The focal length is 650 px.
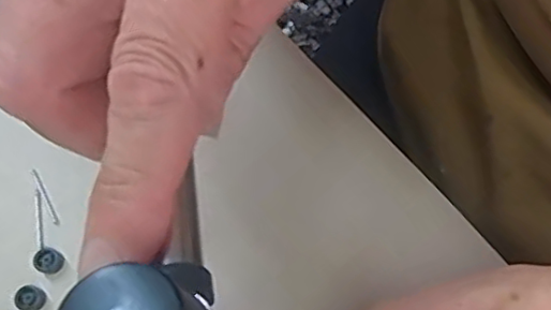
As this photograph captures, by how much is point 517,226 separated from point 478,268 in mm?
52

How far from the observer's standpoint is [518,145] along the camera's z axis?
255mm

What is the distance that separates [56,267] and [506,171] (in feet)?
0.584

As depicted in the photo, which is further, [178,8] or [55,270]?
[55,270]

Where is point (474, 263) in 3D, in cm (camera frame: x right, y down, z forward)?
(7.3, 4.0, 22.8)

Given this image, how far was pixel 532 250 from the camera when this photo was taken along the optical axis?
26.8 cm

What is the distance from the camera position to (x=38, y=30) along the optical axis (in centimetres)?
14.8

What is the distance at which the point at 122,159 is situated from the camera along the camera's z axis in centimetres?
14.3

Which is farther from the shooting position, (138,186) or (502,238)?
(502,238)

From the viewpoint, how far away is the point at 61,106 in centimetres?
15.5

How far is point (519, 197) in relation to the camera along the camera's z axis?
25.9 centimetres

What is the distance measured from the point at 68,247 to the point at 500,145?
0.172 m

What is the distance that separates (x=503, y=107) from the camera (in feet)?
0.848

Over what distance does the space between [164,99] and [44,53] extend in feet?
0.089

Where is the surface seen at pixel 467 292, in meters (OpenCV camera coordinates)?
(0.056, 0.040, 0.180)

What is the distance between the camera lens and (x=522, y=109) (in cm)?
25.5

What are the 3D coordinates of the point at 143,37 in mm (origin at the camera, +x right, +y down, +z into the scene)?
(-26, -24, 143)

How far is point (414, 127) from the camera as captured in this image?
30.0cm

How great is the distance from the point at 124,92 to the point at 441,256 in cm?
13.7

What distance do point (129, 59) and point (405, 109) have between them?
183 millimetres
